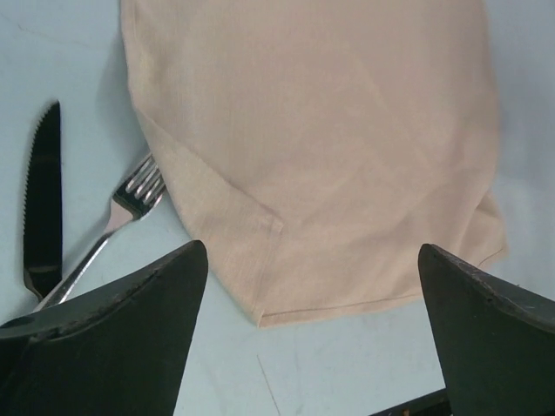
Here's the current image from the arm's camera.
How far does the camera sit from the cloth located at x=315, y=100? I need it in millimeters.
364 millimeters

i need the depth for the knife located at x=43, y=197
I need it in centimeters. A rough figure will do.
23 centimeters

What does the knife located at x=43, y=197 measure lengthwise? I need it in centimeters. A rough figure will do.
11 centimeters

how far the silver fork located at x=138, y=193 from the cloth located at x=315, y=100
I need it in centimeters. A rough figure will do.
19 centimeters

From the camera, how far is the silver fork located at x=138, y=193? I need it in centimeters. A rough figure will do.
26 centimeters

